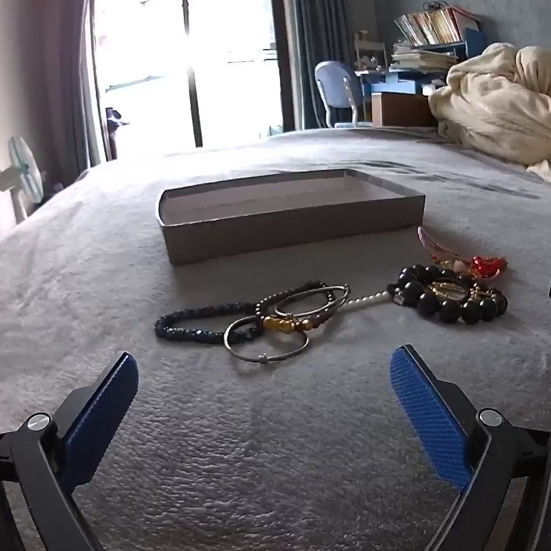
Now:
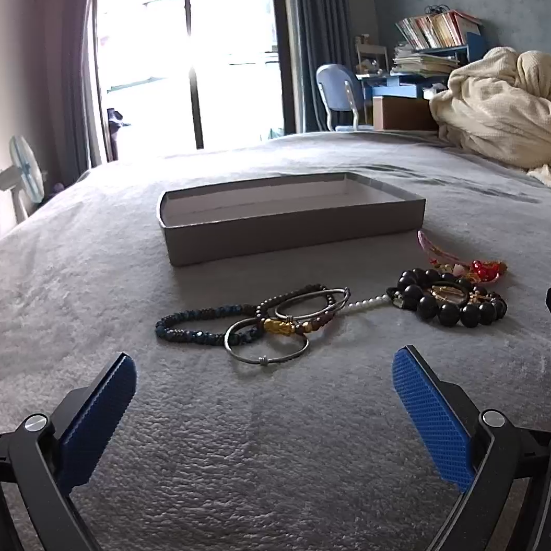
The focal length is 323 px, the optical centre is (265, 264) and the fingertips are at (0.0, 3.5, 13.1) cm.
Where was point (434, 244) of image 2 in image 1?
[435, 240]
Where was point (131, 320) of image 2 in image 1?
[131, 319]
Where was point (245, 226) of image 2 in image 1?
[245, 224]
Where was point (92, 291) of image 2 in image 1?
[92, 290]
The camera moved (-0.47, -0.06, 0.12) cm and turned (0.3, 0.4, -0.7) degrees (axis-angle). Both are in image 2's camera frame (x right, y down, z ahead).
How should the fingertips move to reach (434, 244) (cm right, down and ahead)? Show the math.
Match in image 1: (435, 240)
Lens distortion: too large to triangulate
Depth by eye ≈ 30.6 cm
Right of the camera ≈ 17.9 cm
Down from the camera ≈ -2.1 cm
Offset = (right, down, depth) - fingertips = (17.9, -2.1, 30.6) - (0.0, 3.5, 13.1) = (17.9, -5.6, 17.5) cm
Between the fingers? no
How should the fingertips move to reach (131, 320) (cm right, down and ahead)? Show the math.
Match in image 1: (131, 319)
Lens distortion: small
With the camera's turn undone = (131, 319) rotated by (-0.3, -0.4, 0.7) degrees = (128, 319)
Parallax in x = 128 - 131 = -3 px, too small to triangulate
Depth by eye ≈ 20.9 cm
Right of the camera ≈ -9.4 cm
Down from the camera ≈ 3.9 cm
Offset = (right, down, depth) - fingertips = (-9.4, 3.9, 20.9) - (0.0, 3.5, 13.1) = (-9.4, 0.4, 7.8) cm
Between the fingers? no
